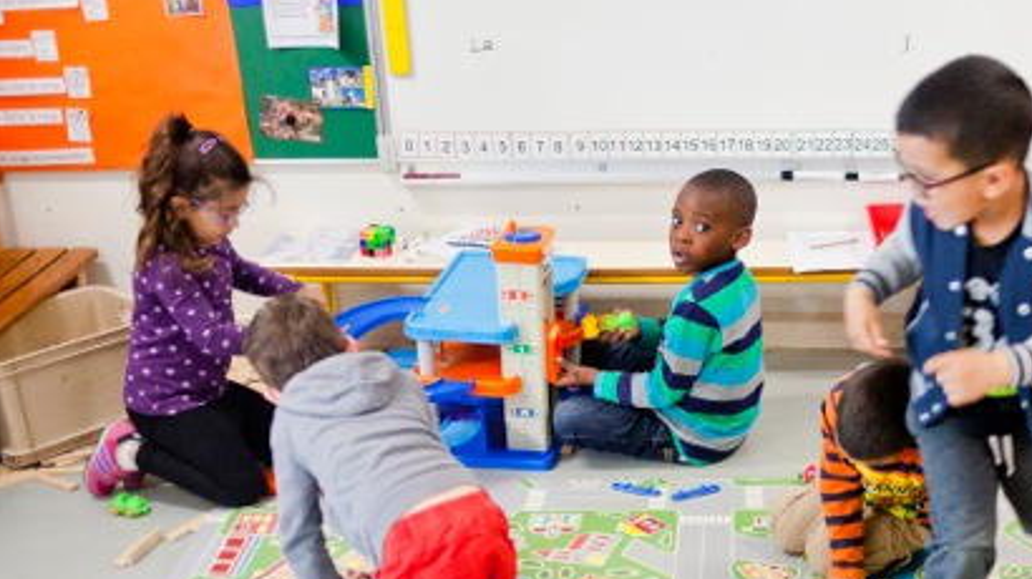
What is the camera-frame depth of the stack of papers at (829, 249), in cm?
403.9
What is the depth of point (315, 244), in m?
4.11
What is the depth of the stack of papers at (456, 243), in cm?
409.8
